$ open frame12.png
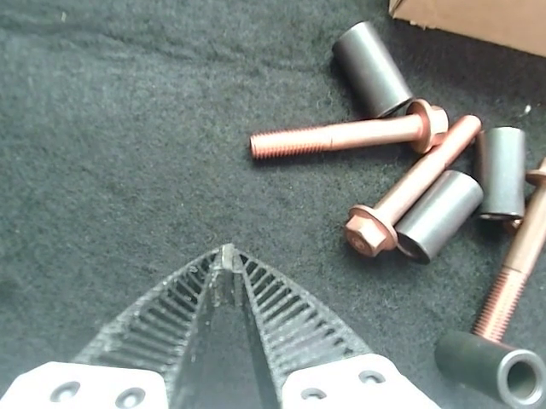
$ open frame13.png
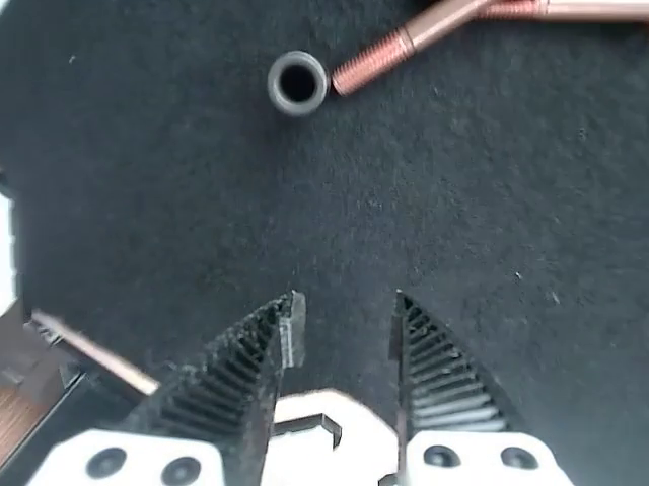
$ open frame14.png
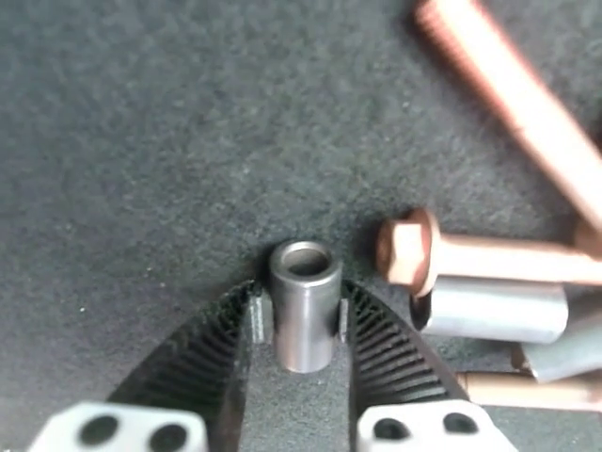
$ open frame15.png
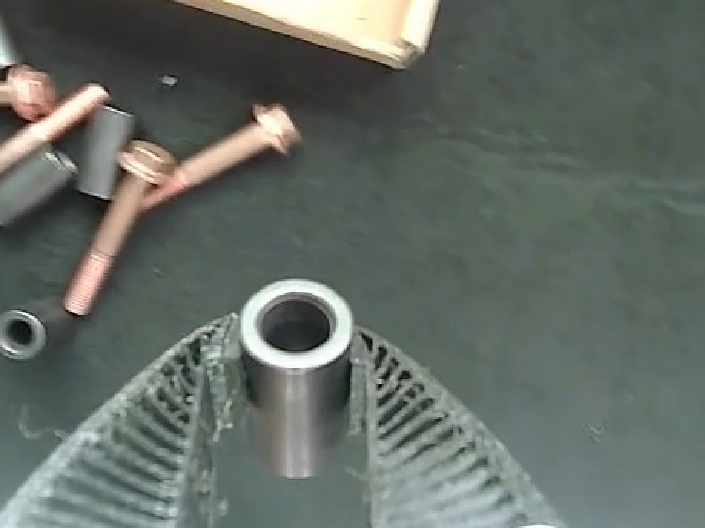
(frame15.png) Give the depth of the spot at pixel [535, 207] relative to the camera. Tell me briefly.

Maybe 29.4 centimetres.

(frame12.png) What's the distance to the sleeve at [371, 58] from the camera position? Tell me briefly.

It's 14.8 centimetres away.

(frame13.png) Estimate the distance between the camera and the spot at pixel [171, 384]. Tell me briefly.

Maybe 9.4 centimetres.

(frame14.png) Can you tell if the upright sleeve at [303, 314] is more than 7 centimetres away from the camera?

Yes.

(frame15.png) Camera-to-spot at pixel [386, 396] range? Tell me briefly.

The spot at pixel [386, 396] sits about 11.0 centimetres away.

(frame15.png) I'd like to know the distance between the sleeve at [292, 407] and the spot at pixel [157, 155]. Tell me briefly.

About 17.2 centimetres, straight-line.

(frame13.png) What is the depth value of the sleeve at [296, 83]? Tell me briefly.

That's 17.3 centimetres.

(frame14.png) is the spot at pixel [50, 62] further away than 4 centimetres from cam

Yes.

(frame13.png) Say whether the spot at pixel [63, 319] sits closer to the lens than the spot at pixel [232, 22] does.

No.

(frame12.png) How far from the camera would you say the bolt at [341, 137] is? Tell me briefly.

The bolt at [341, 137] sits about 14.7 centimetres away.

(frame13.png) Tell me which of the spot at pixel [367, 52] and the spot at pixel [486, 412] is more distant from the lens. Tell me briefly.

The spot at pixel [367, 52], it's more distant.

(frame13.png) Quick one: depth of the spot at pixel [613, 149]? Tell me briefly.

The depth is 18.9 centimetres.

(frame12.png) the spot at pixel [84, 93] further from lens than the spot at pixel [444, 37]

No.

